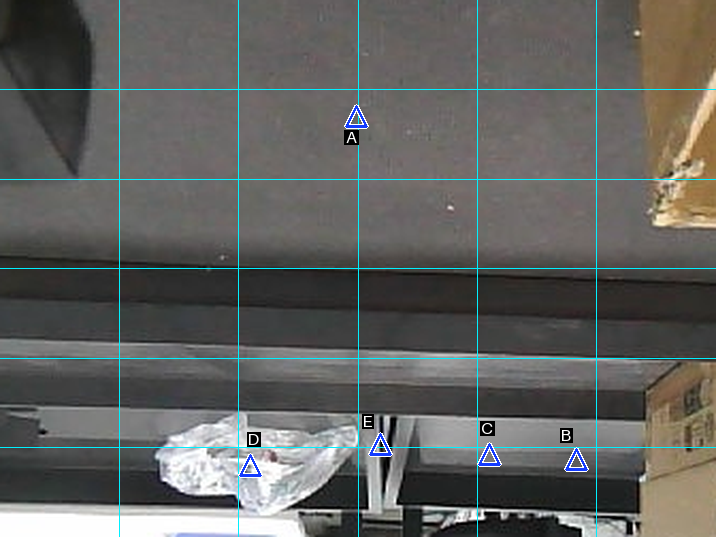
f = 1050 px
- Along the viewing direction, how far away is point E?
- Around 147 cm.
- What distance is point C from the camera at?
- Roughly 160 cm from the viewpoint.
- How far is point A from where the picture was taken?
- Somewhere near 73 cm.
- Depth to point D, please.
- Around 157 cm.
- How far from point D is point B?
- I get 51 cm.
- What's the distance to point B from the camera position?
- About 162 cm.
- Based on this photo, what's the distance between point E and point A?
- Somewhere around 82 cm.
